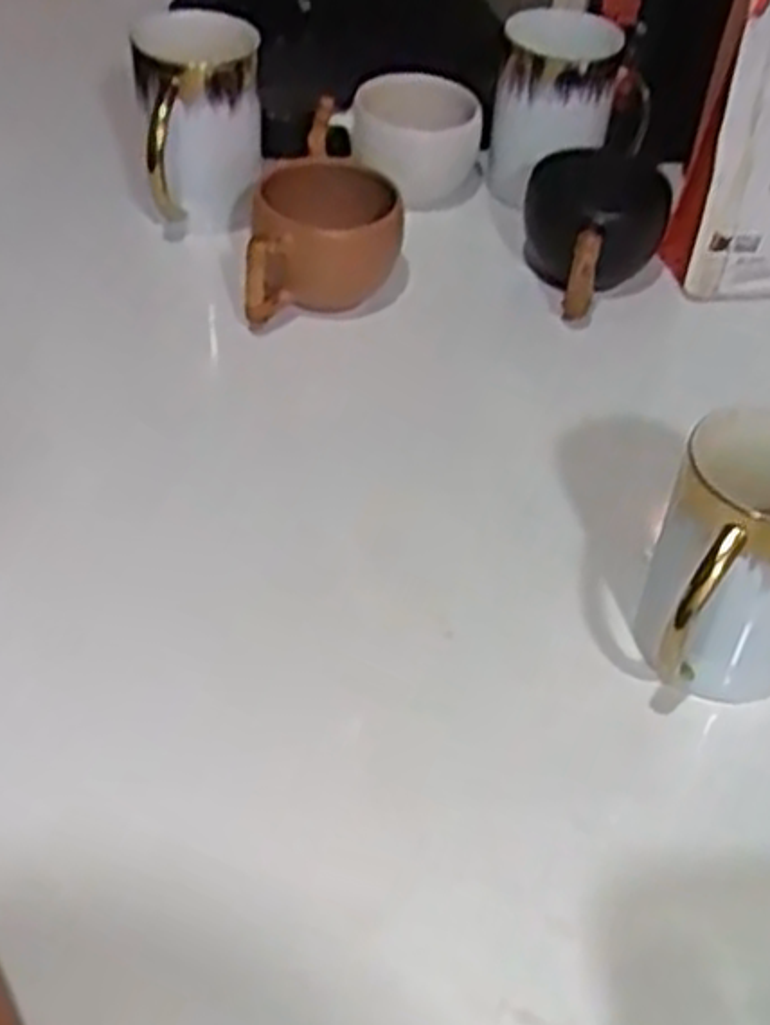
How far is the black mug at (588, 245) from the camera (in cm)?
71.7
